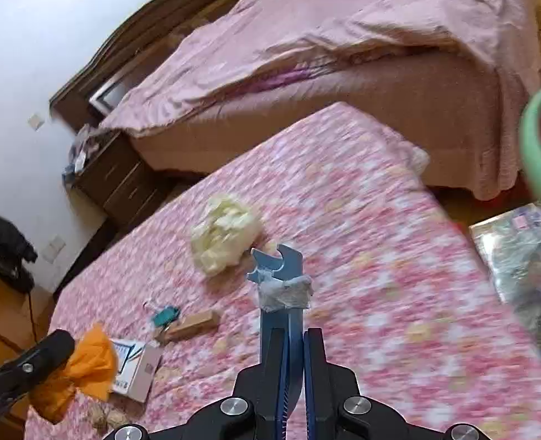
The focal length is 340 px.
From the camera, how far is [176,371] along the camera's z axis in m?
0.244

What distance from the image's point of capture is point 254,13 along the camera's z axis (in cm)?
215.3

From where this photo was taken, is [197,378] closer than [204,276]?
Yes

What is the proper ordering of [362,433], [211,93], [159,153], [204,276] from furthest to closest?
[159,153] → [211,93] → [204,276] → [362,433]

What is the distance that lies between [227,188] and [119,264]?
19.4cm

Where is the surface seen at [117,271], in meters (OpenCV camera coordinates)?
(-0.210, 0.067, 0.434)

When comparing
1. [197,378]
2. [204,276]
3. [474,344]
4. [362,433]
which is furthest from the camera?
[204,276]

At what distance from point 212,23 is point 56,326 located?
235.8 centimetres

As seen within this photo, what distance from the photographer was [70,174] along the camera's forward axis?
5.919ft

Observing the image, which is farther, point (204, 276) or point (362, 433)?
point (204, 276)

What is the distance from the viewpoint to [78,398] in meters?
0.295

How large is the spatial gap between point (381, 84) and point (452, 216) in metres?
0.407

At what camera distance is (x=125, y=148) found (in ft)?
6.013

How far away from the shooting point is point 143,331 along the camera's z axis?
30.8cm

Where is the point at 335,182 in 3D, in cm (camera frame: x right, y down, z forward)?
(5.6, -3.3, 29.4)

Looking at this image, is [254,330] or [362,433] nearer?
[362,433]

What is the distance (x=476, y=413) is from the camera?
0.118 m

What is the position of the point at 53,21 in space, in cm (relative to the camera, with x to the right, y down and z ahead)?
(-147.4, -134.9, 167.2)

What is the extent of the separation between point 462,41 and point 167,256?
0.598 m

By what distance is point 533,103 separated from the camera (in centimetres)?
19.5

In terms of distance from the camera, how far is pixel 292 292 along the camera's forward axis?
0.383 feet

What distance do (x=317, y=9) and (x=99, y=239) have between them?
6.161 ft

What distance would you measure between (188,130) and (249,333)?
4.162ft
